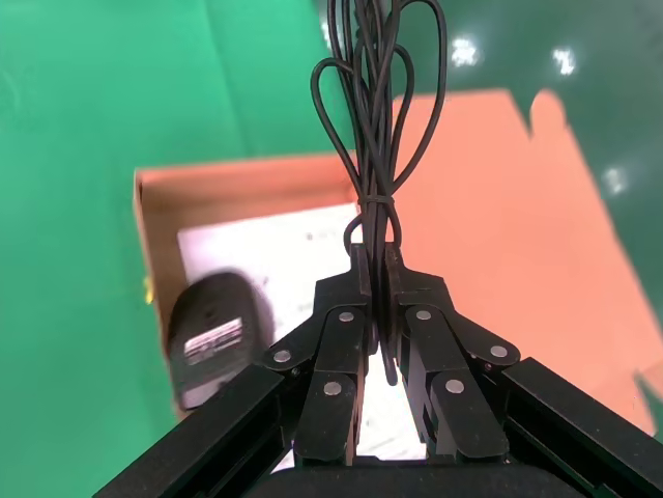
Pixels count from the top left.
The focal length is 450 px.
Q: Would you say pixel (19, 150) sits under 20 cm away from the camera?
A: Nope
Q: Find the distance between pixel (259, 406) and pixel (285, 220).
A: 29.0 cm
Q: Between pixel (260, 126) and pixel (146, 322), how far is it?
A: 19.5 cm
Q: How much more depth does pixel (146, 322) have than pixel (259, 406)?
A: 21.7 cm
Q: Pixel (285, 220) vs pixel (122, 313): is the first one farther from the camera?
A: Yep
Q: Along the viewing direction, how far away is pixel (526, 440)?
A: 9.1 cm
